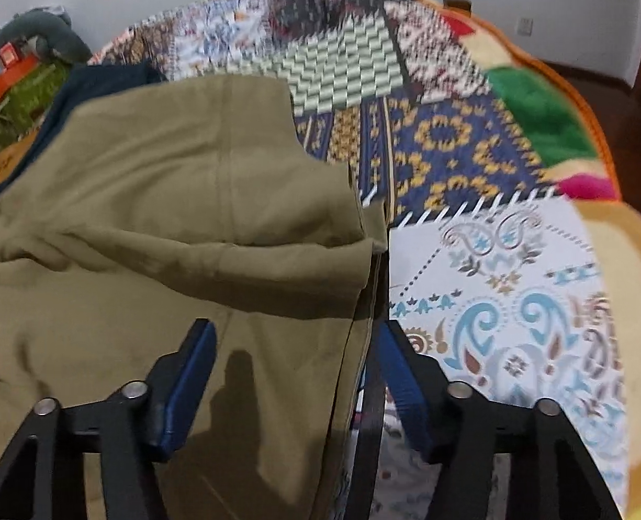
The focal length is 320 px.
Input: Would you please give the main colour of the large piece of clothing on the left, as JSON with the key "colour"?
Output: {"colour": "khaki"}
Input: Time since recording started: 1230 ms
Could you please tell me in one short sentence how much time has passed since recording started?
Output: 1230 ms have passed since recording started.
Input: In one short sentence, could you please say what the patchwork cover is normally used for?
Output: It is normally used to cover a bed and keep people warm.
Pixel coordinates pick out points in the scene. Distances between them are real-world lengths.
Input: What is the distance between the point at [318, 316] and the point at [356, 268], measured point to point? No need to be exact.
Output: approximately 30mm
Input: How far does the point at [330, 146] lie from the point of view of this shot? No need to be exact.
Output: approximately 248mm
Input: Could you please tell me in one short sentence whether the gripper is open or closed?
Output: The gripper is open.
